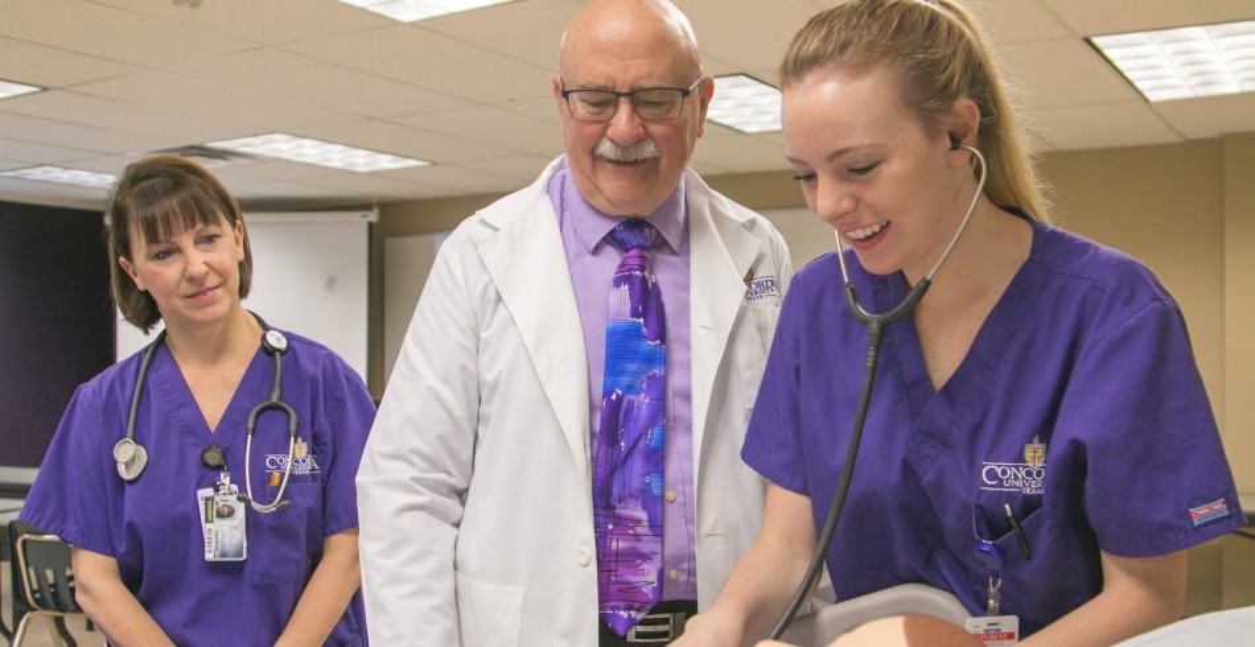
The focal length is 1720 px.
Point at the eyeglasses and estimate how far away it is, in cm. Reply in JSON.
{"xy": [638, 98], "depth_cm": 188.2}
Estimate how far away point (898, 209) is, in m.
1.52
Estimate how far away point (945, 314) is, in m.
1.62
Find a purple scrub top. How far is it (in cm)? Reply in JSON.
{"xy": [999, 433], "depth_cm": 155.5}
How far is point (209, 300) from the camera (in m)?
2.27
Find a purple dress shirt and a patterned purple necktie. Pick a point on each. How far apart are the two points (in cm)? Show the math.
Purple dress shirt: pixel (679, 376), depth ≈ 195.0 cm
Patterned purple necktie: pixel (633, 436), depth ≈ 190.2 cm
Difference in the image plane ≈ 8.3 cm
Depth difference = 195.0 - 190.2 = 4.8 cm
Straight-line distance = sqrt(difference in the image plane^2 + depth difference^2) = sqrt(8.3^2 + 4.8^2) = 9.6 cm
